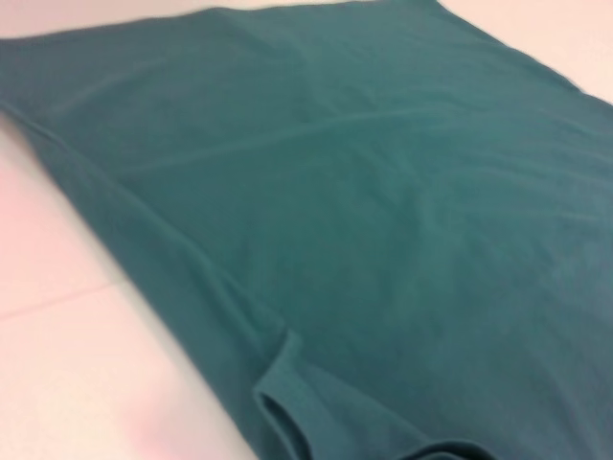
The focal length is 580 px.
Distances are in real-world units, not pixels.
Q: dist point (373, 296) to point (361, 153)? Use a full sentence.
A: A straight line from point (373, 296) to point (361, 153) would be 14.7 cm long.
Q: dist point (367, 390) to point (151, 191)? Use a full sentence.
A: A straight line from point (367, 390) to point (151, 191) would be 19.7 cm long.
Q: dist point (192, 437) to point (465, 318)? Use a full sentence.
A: A straight line from point (192, 437) to point (465, 318) would be 16.7 cm long.
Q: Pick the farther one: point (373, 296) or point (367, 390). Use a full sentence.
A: Between point (373, 296) and point (367, 390), the one lying at greater depth is point (373, 296).
